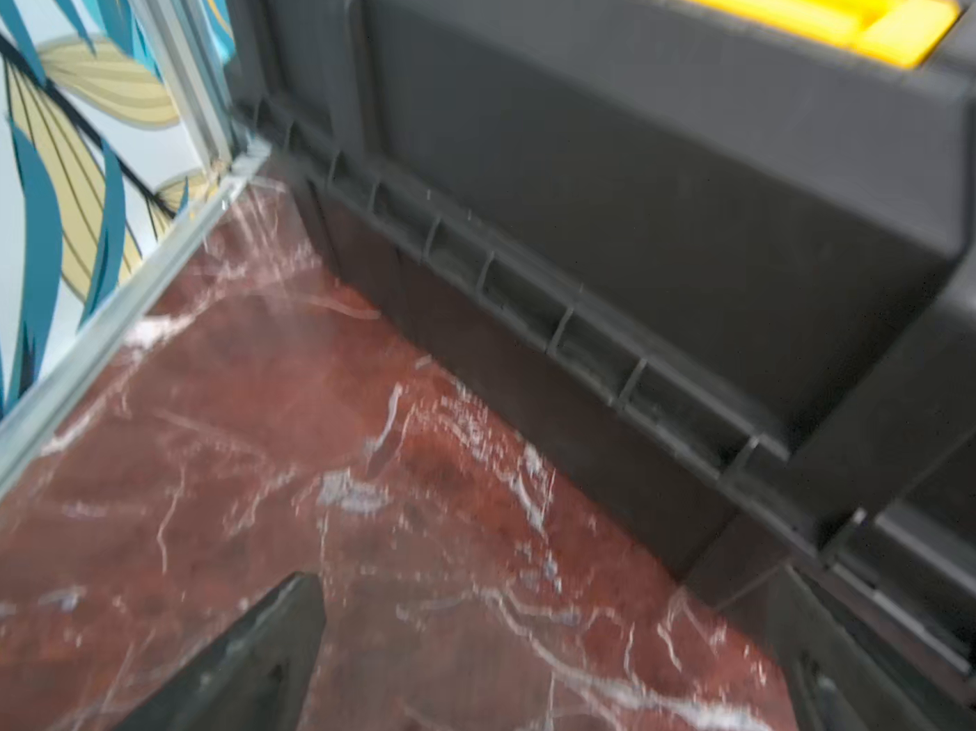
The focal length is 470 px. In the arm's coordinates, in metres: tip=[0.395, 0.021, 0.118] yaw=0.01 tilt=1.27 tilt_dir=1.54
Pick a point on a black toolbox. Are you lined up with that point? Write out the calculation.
Black toolbox: at (821, 289)
Going straight down, the gripper lands at: (510, 696)
Error right in the picture ~ 0.049 m
Error up in the picture ~ 0.039 m
Picture right, in the arm's axes = (cos(yaw), sin(yaw)) = (cos(0.01), sin(0.01)) = (1.000, 0.010)
Picture up, in the arm's axes = (-sin(yaw), cos(yaw)) = (-0.010, 1.000)
Move = error right * picture right + error up * picture up = 0.049 * (1.000, 0.010) + 0.039 * (-0.010, 1.000) = (0.049, 0.039) m
Goal = tip + move = (0.395, 0.021) + (0.049, 0.039) = (0.444, 0.060) m
Length of the move = sqrt(0.049**2 + 0.039**2) = 0.063 m
Lined up (within 0.02 m)? 0.063 >= 0.02, so no
